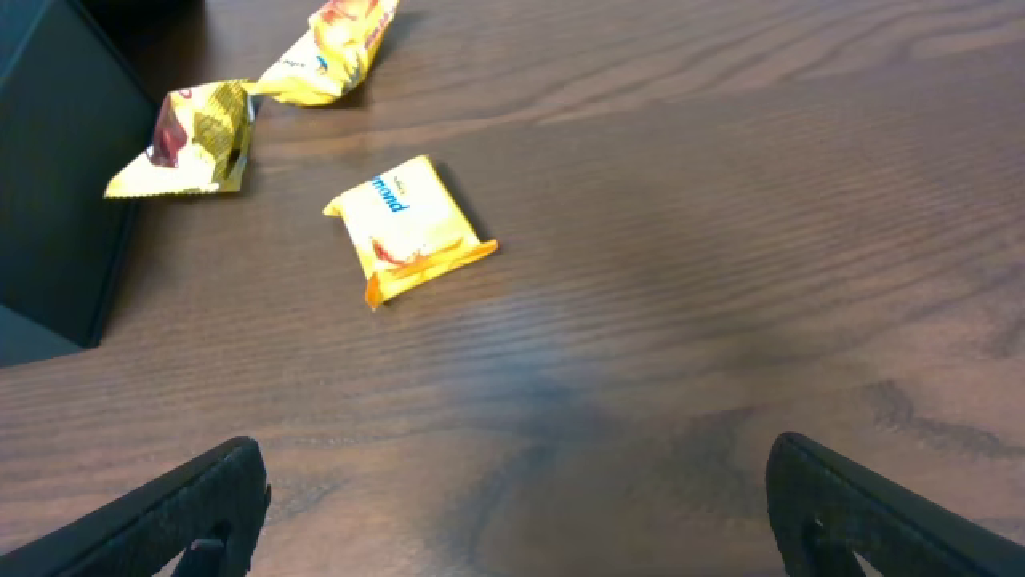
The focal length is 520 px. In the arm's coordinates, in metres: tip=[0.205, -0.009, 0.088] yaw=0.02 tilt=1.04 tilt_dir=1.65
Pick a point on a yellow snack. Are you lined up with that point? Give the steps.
Yellow snack: at (189, 162)
Where the gripper would land if it went straight down: (538, 556)
Gap right in the image ≈ -0.169 m
Gap up in the image ≈ 0.172 m
Image right, in the arm's axes = (cos(yaw), sin(yaw)) = (cos(0.02), sin(0.02)) = (1.000, 0.020)
Image up, in the arm's axes = (-sin(yaw), cos(yaw)) = (-0.020, 1.000)
Move = gap right × image right + gap up × image up = -0.169 × (1.000, 0.020) + 0.172 × (-0.020, 1.000) = (-0.172, 0.169) m
New position = tip + move = (0.205, -0.009) + (-0.172, 0.169) = (0.033, 0.160) m
Length of the move = √((-0.172)² + 0.169²) = 0.241 m
Lined up (within 0.02 m)? 0.241 ≥ 0.02, so no
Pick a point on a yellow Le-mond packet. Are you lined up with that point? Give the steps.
Yellow Le-mond packet: at (410, 231)
Where the gripper would land if it went straight down: (538, 556)
Gap right in the image ≈ -0.052 m
Gap up in the image ≈ 0.125 m
Image right, in the arm's axes = (cos(yaw), sin(yaw)) = (cos(0.02), sin(0.02)) = (1.000, 0.020)
Image up, in the arm's axes = (-sin(yaw), cos(yaw)) = (-0.020, 1.000)
Move = gap right × image right + gap up × image up = -0.052 × (1.000, 0.020) + 0.125 × (-0.020, 1.000) = (-0.054, 0.124) m
New position = tip + move = (0.205, -0.009) + (-0.054, 0.124) = (0.151, 0.115) m
Length of the move = √((-0.054)² + 0.124²) = 0.135 m
Lined up (within 0.02 m)? 0.135 ≥ 0.02, so no
